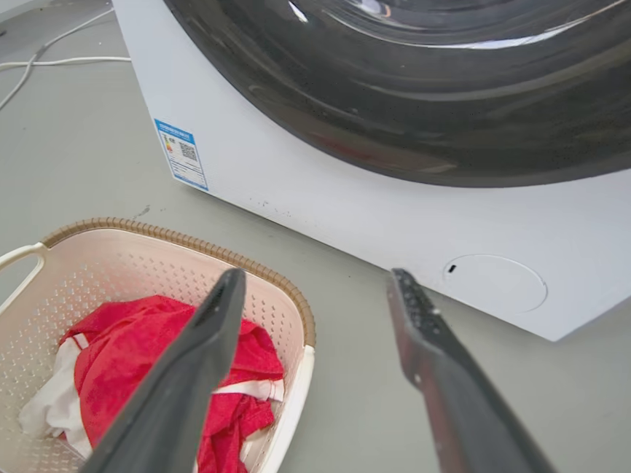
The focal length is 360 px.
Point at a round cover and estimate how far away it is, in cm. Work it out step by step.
Location: (495, 283)
Opposite edges: (446, 265), (542, 303)
Apparent size = sqrt((542 - 446)^2 + (303 - 265)^2) = 103 px
Actual size: about 12.0 cm
Depth = focal length * actual size / apparent size = 360 * 12.0 / 103 = 41.9 cm
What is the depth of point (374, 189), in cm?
40.7
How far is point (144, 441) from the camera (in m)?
0.063
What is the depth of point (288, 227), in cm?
55.2
